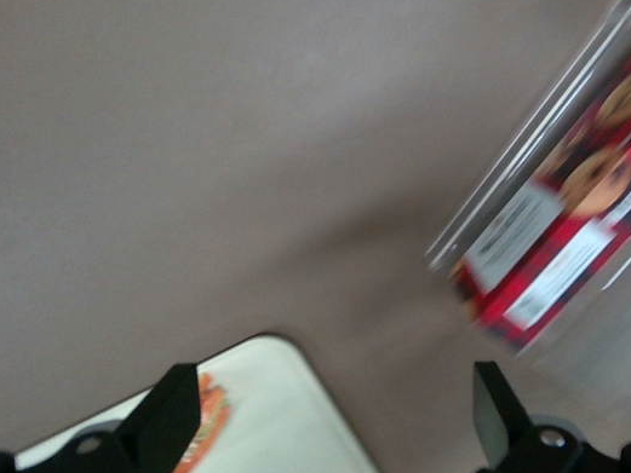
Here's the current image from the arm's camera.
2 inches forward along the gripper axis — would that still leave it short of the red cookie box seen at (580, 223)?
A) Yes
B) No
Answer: A)
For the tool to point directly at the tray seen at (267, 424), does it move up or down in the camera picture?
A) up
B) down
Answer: B)
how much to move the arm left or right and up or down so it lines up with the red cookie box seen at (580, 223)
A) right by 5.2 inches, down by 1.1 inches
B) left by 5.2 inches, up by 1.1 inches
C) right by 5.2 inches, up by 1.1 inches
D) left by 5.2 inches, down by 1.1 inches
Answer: C)
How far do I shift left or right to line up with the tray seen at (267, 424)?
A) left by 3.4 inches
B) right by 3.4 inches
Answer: A)
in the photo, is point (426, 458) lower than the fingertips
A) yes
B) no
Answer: A)
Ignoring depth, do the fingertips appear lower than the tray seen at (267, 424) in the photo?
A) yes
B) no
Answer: B)
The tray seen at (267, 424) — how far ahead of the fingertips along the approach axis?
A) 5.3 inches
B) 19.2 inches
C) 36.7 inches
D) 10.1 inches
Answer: D)
